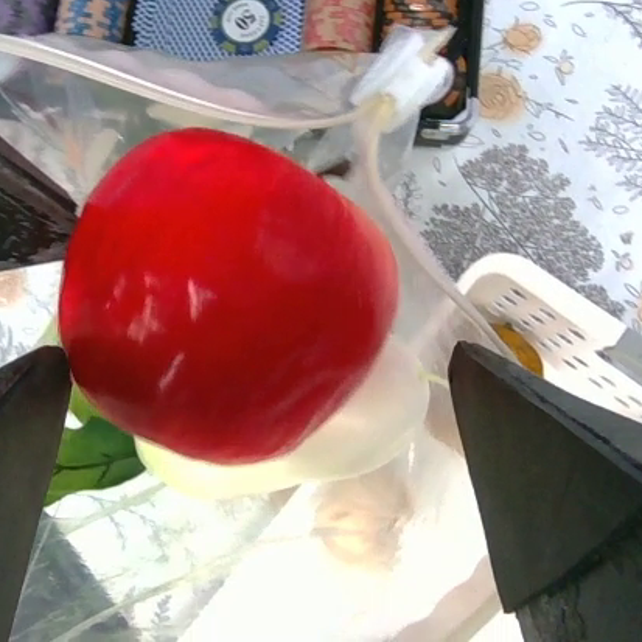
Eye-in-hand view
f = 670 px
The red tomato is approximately 6.9 cm in width.
